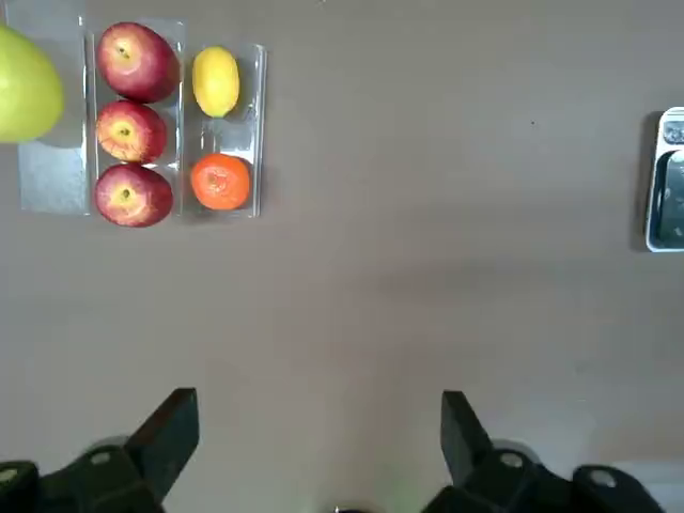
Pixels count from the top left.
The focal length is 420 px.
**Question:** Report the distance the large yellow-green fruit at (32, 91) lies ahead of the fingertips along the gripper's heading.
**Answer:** 25.9 cm

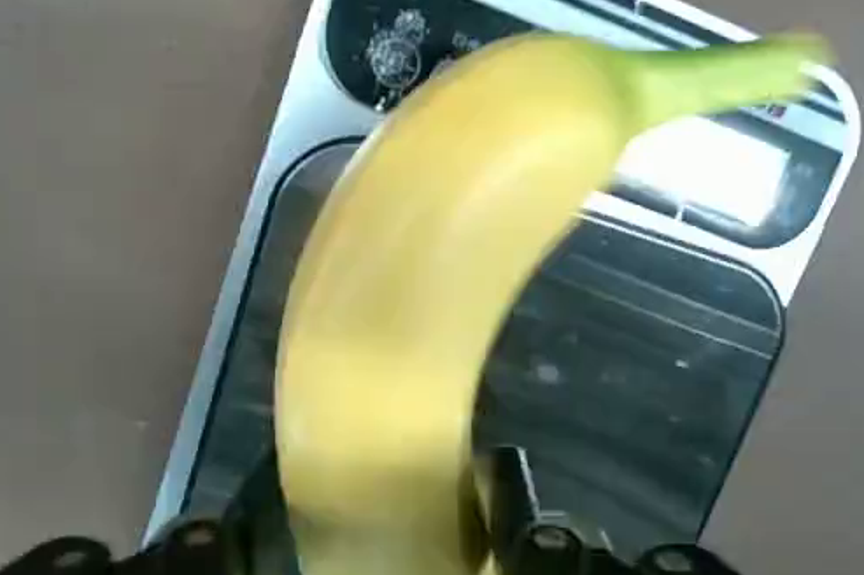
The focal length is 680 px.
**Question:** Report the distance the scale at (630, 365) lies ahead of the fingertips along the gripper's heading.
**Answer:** 3.2 cm

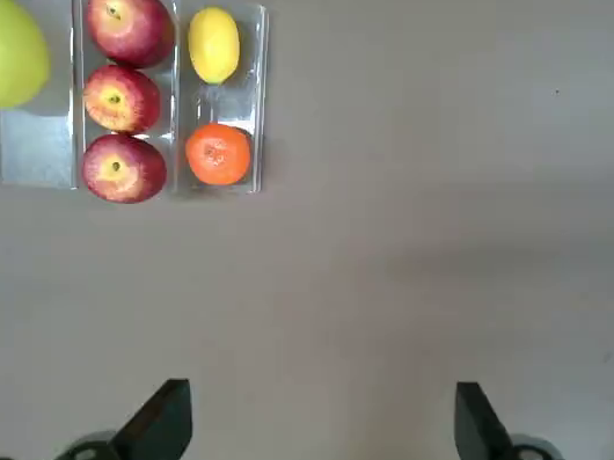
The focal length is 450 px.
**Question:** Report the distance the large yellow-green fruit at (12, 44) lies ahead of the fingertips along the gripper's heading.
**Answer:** 25.4 cm

